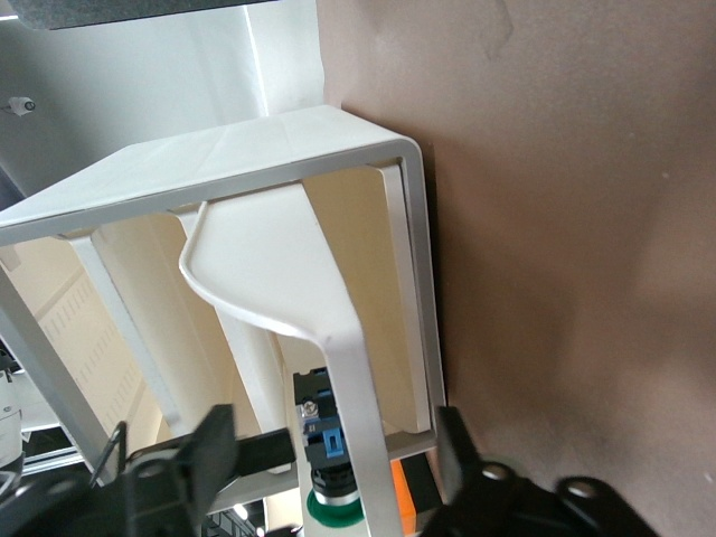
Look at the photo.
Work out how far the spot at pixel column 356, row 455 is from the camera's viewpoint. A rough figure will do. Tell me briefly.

Its depth is about 7 in.

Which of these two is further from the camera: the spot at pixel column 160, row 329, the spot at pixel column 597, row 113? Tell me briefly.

The more distant is the spot at pixel column 160, row 329.

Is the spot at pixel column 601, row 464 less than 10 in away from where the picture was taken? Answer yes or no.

yes

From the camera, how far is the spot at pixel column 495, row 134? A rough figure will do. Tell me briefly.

Roughly 8 in.

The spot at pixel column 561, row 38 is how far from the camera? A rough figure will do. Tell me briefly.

Around 6 in.

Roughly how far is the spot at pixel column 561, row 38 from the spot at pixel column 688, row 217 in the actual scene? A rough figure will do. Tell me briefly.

It's about 3 in.

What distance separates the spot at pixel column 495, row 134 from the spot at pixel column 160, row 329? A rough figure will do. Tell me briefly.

Just about 11 in.

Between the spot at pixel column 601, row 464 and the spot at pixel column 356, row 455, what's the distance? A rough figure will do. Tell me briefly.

I'd say 4 in.

